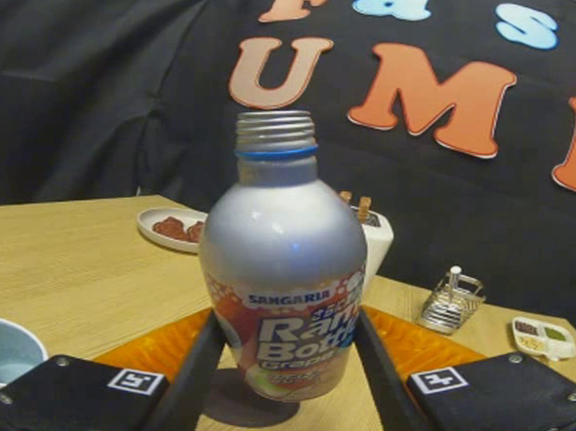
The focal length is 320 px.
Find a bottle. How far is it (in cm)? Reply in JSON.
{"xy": [283, 246], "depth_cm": 9.5}
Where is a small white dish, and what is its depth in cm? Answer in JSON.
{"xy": [152, 215], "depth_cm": 63.0}
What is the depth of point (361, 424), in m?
0.219
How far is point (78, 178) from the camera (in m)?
0.785
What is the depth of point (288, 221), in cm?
9.8
